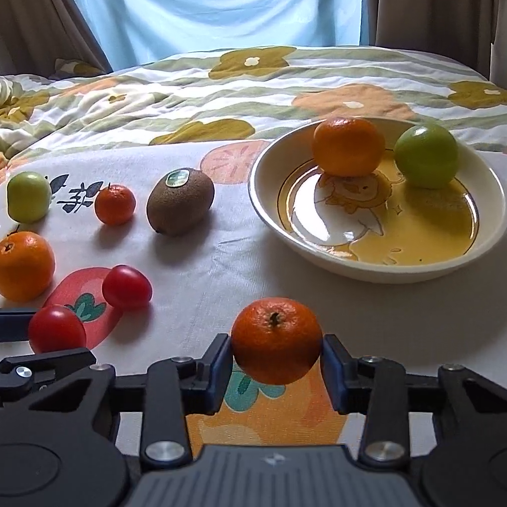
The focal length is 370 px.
Which way should the wrist camera pan, left or right, to push the green apple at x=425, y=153 out of the image soonest?
a. left
b. right
a
Is it true that the green apple is anywhere but the right half of the image?
a. yes
b. no
b
In a nearest-first ordering of the kiwi and the small orange fruit at x=278, y=336 by distance from the camera, would placing the small orange fruit at x=278, y=336 second be wrong or correct?
a. wrong
b. correct
a
Sweeping a sheet leftward across the whole view, which ends up covered first: the small orange fruit at x=278, y=336 or the kiwi?
a. the kiwi
b. the small orange fruit
b
Does the kiwi sit sideways between the small orange fruit at x=278, y=336 and the image's right edge?
a. no
b. yes
a
